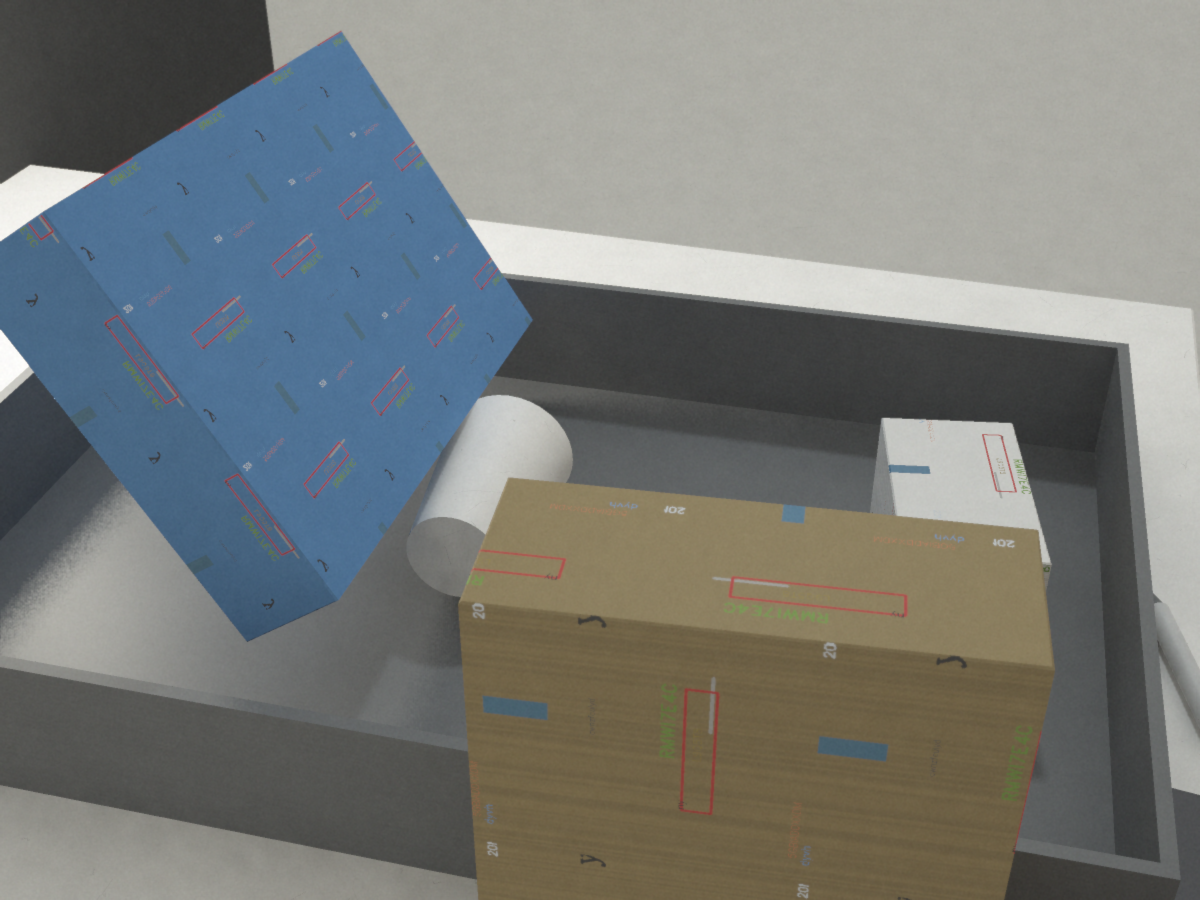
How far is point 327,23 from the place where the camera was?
4330 millimetres

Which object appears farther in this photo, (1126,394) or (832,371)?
(832,371)

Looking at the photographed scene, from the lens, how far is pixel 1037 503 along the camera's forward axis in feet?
2.80

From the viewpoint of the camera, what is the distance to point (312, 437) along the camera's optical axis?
2.230ft

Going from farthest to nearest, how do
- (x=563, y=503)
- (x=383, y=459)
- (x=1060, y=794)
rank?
(x=383, y=459) → (x=1060, y=794) → (x=563, y=503)

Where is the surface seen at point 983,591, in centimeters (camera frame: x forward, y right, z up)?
(43.0, 11.0, -4.1)

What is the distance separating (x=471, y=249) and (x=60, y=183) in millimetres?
523

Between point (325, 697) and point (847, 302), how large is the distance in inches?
20.11

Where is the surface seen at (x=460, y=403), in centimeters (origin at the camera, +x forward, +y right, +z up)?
(80.0, -7.5, 2.5)

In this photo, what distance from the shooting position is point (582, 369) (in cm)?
95.2

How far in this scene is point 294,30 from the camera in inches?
168.43

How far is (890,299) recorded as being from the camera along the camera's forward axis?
1065mm

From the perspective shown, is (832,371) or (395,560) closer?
(395,560)

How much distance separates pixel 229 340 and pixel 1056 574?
0.45 m

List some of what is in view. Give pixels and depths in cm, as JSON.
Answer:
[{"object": "box", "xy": [266, 330], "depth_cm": 68.2}]

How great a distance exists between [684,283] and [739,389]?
0.18m

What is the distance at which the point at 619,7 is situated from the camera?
4454 millimetres

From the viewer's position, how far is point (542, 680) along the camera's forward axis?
437 mm
